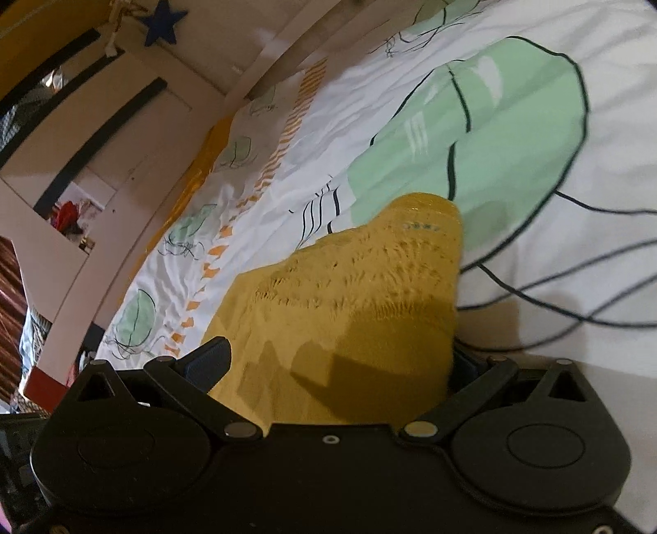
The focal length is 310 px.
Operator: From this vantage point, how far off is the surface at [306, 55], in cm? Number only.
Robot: 90.1
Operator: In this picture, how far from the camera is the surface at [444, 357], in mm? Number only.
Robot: 105
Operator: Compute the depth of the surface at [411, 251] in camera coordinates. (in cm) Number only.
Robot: 12.5
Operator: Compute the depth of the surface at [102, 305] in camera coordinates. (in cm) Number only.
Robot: 73.6
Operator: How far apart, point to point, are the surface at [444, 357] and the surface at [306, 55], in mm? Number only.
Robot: 1135
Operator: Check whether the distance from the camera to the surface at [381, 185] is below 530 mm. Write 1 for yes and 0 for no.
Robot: 1
